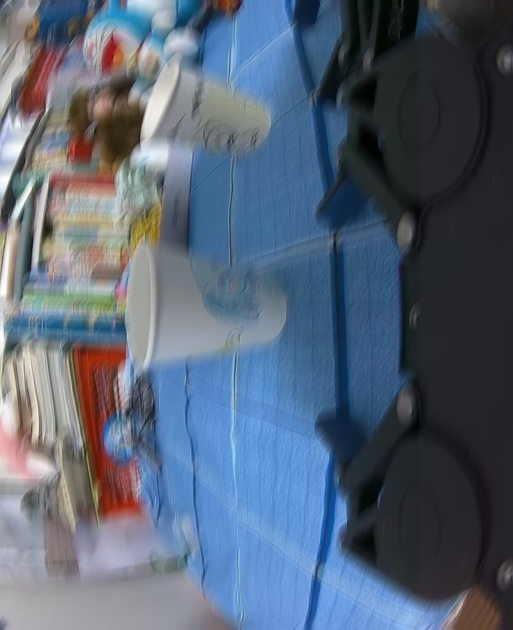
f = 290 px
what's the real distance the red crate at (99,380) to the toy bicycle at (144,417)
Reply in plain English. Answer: 11.5 centimetres
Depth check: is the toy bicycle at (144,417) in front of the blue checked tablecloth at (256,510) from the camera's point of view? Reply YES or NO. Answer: NO
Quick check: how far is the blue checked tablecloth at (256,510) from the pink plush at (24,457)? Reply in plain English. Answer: 49.7 centimetres
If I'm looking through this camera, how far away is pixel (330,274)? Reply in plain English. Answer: Depth: 15.5 centimetres.
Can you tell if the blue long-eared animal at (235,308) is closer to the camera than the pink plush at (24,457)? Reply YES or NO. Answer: YES
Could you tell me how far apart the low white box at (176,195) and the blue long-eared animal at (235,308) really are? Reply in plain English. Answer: Approximately 22.4 centimetres.
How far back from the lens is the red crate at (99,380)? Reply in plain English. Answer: Maybe 49.8 centimetres.
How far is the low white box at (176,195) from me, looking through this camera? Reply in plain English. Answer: 32.2 centimetres, roughly.
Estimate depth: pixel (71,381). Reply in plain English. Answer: 44.8 centimetres.
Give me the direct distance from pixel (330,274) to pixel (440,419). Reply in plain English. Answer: approx 11.5 centimetres
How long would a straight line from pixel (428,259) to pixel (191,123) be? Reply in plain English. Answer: It comes to 18.7 centimetres.
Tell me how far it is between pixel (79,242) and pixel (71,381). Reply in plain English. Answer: ~28.4 centimetres
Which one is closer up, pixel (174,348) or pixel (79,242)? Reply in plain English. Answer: It's pixel (174,348).
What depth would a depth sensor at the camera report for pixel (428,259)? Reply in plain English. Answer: 5.3 centimetres from the camera.
